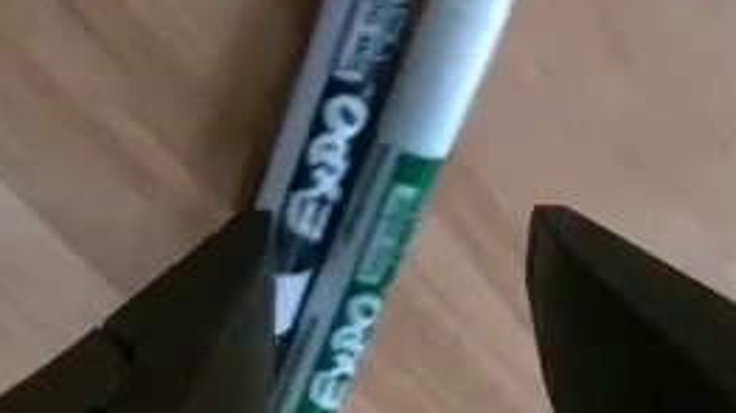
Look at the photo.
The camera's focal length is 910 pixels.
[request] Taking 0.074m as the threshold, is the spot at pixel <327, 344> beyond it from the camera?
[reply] yes
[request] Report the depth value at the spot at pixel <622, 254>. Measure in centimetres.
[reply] approx. 9.4cm
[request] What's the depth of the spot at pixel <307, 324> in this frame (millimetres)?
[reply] approx. 128mm
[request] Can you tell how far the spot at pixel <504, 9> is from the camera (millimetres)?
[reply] approx. 114mm
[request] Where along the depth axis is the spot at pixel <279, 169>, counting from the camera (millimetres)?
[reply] approx. 120mm
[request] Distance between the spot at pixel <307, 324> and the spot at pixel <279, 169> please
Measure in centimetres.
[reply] approx. 2.2cm
